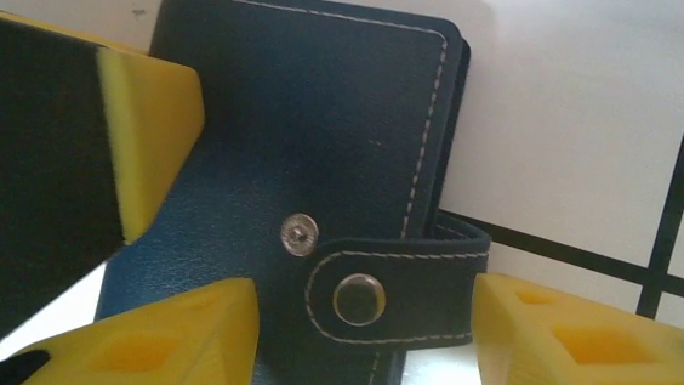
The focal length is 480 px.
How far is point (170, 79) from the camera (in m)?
0.094
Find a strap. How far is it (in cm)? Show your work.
Location: (404, 286)
Endpoints: (393, 240), (404, 349)
Size in the image = √((404 − 393)² + (349 − 240)²) = 110 px
Real size ≈ 2.3 cm
Distance from the camera = focal length × real size ÷ size in the image = 480 × 2.3 ÷ 110 = 10.0 cm
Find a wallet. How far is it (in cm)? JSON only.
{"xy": [303, 192], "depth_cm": 10.7}
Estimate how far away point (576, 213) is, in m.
0.107
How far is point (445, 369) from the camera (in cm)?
11.2
